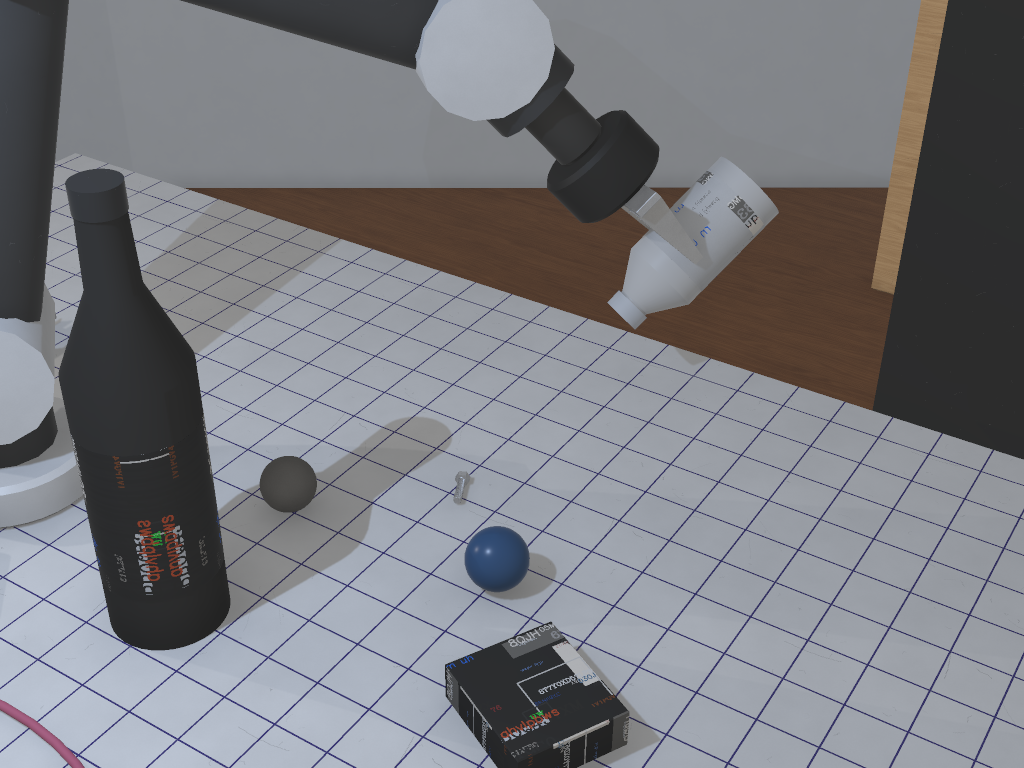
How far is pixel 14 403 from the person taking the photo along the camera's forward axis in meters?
0.903

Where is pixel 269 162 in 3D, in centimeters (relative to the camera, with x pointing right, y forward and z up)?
(-55.1, 309.7, 50.4)

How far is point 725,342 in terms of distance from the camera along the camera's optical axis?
2.581 m

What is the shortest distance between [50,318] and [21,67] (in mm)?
206

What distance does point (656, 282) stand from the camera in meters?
1.019

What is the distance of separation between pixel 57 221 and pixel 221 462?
1.492ft

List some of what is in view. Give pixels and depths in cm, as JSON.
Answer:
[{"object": "ball", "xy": [288, 484], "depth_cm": 93.6}, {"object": "bottle", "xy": [713, 231], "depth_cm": 101.0}]

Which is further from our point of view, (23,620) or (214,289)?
(214,289)

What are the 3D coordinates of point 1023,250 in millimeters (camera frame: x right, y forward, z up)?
(770, 2050, 201)

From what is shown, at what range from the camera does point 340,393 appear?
3.566 ft

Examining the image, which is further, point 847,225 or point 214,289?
point 847,225

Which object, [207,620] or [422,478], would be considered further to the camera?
[422,478]

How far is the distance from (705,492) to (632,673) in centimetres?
19.1

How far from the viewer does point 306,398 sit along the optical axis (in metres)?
1.081

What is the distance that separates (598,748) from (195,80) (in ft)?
8.182

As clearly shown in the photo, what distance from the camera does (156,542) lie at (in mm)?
801

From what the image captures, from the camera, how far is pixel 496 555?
0.867 meters

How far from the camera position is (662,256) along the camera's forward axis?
1.015 metres
